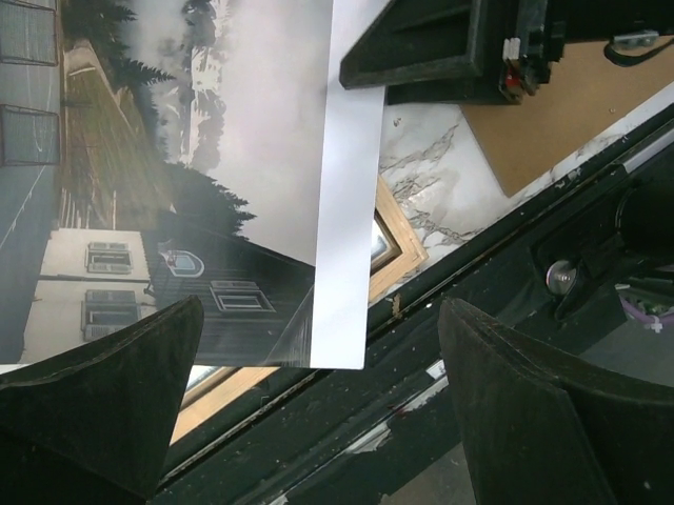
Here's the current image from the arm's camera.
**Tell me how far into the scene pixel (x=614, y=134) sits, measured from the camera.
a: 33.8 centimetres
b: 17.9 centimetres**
a: 33.8 centimetres

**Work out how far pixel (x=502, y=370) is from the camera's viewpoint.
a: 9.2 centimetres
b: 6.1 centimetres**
a: 9.2 centimetres

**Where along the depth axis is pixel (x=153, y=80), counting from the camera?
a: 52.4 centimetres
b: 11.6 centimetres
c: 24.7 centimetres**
c: 24.7 centimetres

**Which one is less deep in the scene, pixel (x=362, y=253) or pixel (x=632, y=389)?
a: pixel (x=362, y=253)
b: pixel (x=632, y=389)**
b: pixel (x=632, y=389)

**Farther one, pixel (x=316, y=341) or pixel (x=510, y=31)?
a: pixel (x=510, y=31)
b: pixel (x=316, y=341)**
b: pixel (x=316, y=341)

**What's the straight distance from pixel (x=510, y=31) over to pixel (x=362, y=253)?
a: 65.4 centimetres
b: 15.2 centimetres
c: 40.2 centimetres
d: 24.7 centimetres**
b: 15.2 centimetres

